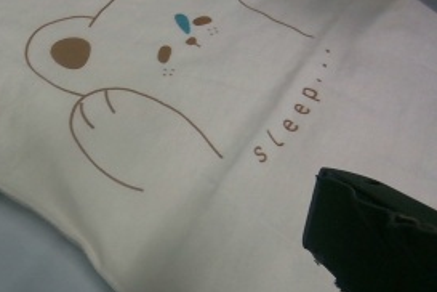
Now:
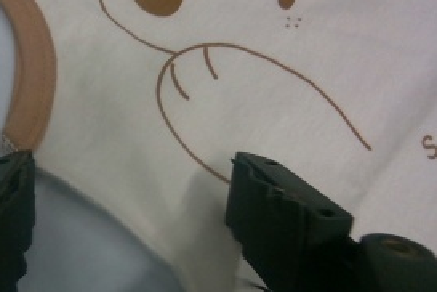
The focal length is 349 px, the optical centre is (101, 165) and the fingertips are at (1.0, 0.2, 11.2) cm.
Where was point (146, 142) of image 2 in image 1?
[62, 159]
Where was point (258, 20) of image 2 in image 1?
[144, 70]
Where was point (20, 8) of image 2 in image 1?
out of view
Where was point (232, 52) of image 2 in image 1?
[125, 93]
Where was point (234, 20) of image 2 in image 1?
[126, 71]
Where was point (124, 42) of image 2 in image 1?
[44, 88]
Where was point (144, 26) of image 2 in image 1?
[60, 76]
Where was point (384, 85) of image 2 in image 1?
[230, 114]
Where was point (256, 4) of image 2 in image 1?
[142, 59]
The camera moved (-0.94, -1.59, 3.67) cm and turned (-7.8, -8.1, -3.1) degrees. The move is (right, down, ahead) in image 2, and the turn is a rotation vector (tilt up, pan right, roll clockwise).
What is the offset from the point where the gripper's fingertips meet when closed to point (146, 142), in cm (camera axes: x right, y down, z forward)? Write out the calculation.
Match in image 1: (62, 159)
Lens distortion: small
Without the rotation = (62, 159) rotated by (7.8, 8.1, 3.1) degrees = (113, 110)
Disparity in x = 113 - 146 = -33 px
Pixels from centre = 113 - 101 = 12 px
Depth = (focal length × move right - pixels from centre × move ahead) / disparity = (349 × (-0.94) - 12 × 3.67) / (-33) = (-328.06 - 44.04) / (-33) = -372.1 / (-33) = 11.3 cm
Right of the camera = (x - centre x) × depth / focal length = (146 - 101) × 11.3 / 349 = 1.5 cm
Down from the camera = (y - centre y) × depth / focal length = (142 - 165) × 11.3 / 349 = -0.7 cm
Offset = (right, down, depth) - fingertips = (1.5, -0.7, 11.3) - (1.0, 0.2, 11.2) = (0.5, -0.9, 0.1) cm
Between the fingers? yes
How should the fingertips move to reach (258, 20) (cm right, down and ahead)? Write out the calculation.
Match in image 1: (144, 70)
Lens distortion: small
Without the rotation = (144, 70) rotated by (7.8, 8.1, 3.1) degrees = (206, 17)
Disparity in x = 206 - 258 = -52 px
Pixels from centre = 206 - 101 = 105 px
Depth = (focal length × move right - pixels from centre × move ahead) / disparity = (349 × (-0.94) - 105 × 3.67) / (-52) = (-328.06 - 385.35) / (-52) = -713.41 / (-52) = 13.7 cm
Right of the camera = (x - centre x) × depth / focal length = (258 - 101) × 13.7 / 349 = 6.2 cm
Down from the camera = (y - centre y) × depth / focal length = (20 - 165) × 13.7 / 349 = -5.7 cm
Offset = (right, down, depth) - fingertips = (6.2, -5.7, 13.7) - (1.0, 0.2, 11.2) = (5.2, -5.9, 2.5) cm
Between the fingers? no
